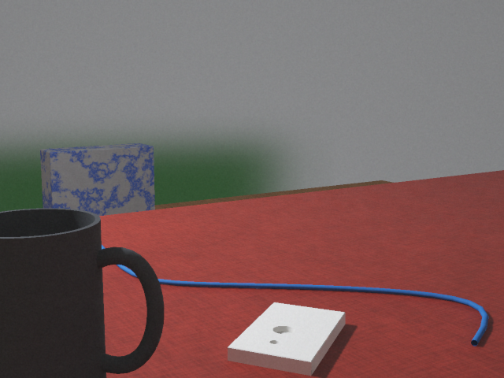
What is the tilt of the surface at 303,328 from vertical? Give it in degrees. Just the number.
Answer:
90
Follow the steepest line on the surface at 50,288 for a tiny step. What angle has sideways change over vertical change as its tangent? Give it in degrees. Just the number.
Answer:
0
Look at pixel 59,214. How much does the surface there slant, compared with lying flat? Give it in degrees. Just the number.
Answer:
90
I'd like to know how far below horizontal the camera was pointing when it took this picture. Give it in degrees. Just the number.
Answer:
10
